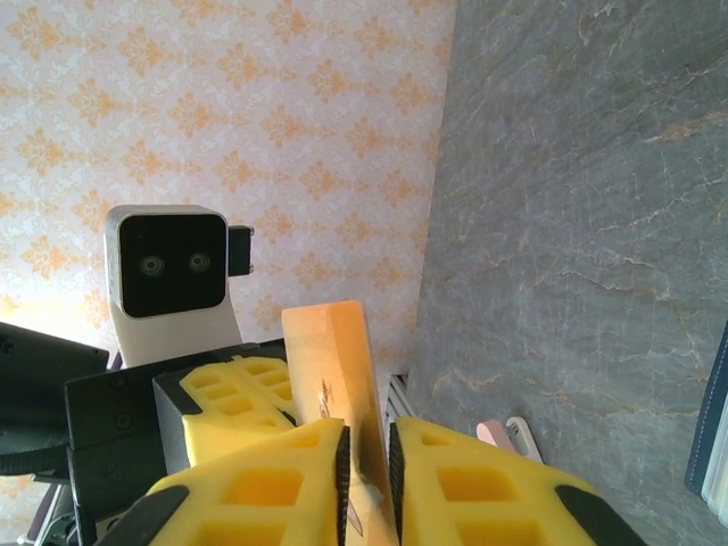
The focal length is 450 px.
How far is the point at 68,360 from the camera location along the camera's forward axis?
22.3cm

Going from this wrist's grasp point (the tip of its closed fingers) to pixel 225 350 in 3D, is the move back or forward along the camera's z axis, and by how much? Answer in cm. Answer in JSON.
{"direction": "forward", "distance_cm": 8.7}

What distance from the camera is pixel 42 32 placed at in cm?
54.4

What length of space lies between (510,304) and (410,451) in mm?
388

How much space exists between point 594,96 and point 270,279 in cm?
48.9

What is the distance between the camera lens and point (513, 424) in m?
0.407

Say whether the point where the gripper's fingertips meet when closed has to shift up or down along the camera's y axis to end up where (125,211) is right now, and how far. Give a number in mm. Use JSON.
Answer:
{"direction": "up", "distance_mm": 58}

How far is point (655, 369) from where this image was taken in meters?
0.277

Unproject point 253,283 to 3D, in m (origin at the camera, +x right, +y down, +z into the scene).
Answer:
(-0.174, 0.022, 0.670)

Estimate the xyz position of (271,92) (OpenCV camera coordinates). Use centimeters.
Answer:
(-13.7, -24.8, 62.2)

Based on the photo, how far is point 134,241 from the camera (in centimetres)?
16.8

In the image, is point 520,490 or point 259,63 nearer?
point 520,490

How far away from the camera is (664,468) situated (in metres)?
0.268

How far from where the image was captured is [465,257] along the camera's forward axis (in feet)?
1.745

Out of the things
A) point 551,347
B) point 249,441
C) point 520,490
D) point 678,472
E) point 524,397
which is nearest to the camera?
point 520,490

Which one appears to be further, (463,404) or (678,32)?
(463,404)

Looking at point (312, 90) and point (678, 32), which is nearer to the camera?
point (678, 32)

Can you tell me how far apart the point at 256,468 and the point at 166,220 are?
131mm

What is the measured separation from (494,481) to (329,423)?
0.032 m

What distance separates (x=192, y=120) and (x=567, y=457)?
0.591m

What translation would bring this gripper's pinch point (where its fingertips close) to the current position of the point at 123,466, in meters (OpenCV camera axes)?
(-0.091, 0.038, 0.069)

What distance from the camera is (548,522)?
2.19 inches

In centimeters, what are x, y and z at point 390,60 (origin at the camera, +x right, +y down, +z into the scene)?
(3.2, -30.3, 64.4)

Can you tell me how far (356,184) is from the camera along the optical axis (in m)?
0.671

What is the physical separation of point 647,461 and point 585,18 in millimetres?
331

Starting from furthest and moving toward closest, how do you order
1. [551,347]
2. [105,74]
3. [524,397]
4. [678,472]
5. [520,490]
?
[105,74] > [524,397] > [551,347] > [678,472] > [520,490]

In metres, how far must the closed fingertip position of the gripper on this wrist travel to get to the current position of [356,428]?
0.003
